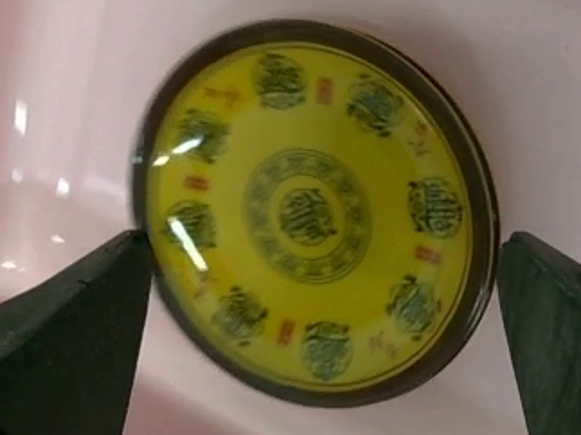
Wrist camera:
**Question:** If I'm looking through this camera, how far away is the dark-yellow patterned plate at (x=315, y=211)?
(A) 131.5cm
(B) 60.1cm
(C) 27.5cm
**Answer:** C

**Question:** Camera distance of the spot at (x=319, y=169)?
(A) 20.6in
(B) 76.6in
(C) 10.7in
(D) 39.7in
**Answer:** C

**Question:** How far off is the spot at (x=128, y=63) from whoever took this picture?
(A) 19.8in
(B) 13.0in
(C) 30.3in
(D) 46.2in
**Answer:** B

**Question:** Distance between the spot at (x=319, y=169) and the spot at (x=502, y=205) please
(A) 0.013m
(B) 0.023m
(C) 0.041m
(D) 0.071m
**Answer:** D

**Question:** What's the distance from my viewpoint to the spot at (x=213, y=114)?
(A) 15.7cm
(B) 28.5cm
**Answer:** B

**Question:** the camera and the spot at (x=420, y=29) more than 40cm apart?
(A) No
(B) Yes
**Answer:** A

